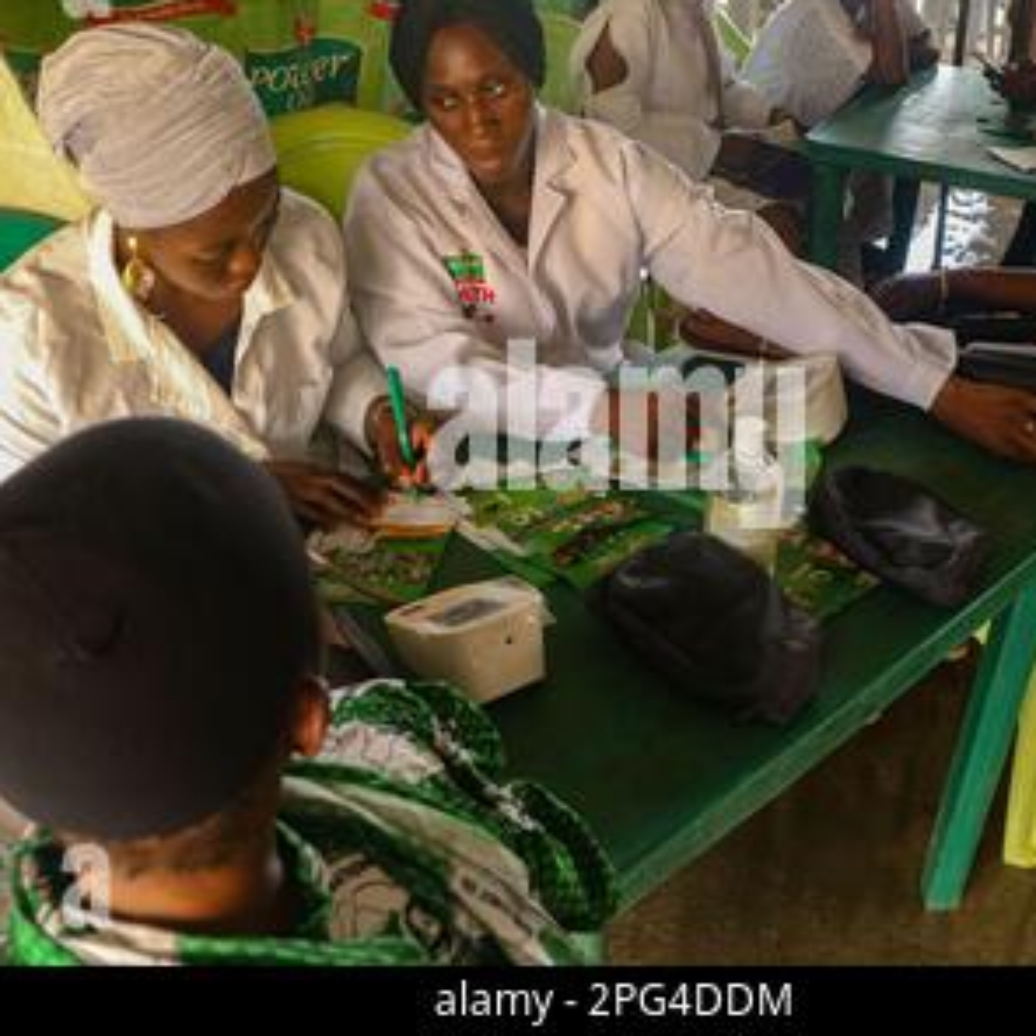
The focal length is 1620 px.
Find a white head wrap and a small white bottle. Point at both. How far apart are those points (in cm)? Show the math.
White head wrap: at (152, 120), depth ≈ 146.7 cm
Small white bottle: at (750, 495), depth ≈ 149.8 cm
Offset across the image ≈ 64.1 cm
Depth offset = 149.8 - 146.7 = 3.1 cm
Distance = sqrt(offset across the image^2 + depth offset^2) = sqrt(64.1^2 + 3.1^2) = 64.2 cm
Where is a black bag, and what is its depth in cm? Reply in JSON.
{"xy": [715, 624], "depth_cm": 134.5}
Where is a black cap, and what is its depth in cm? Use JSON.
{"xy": [124, 631], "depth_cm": 88.6}
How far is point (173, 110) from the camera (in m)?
1.473
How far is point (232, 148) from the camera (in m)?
1.511
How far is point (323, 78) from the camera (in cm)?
226.6
